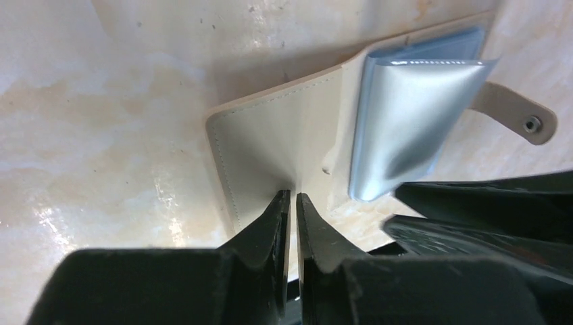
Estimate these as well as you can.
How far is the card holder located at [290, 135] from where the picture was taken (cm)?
Depth: 13.7 centimetres.
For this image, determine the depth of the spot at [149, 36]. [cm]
Looks like 9.2 centimetres.
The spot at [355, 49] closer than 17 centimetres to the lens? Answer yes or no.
Yes.
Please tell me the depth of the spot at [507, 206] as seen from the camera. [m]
Approximately 0.141 metres.
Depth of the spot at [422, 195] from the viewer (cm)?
Maybe 16.2 centimetres.
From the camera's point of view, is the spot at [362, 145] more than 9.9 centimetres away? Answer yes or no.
Yes.
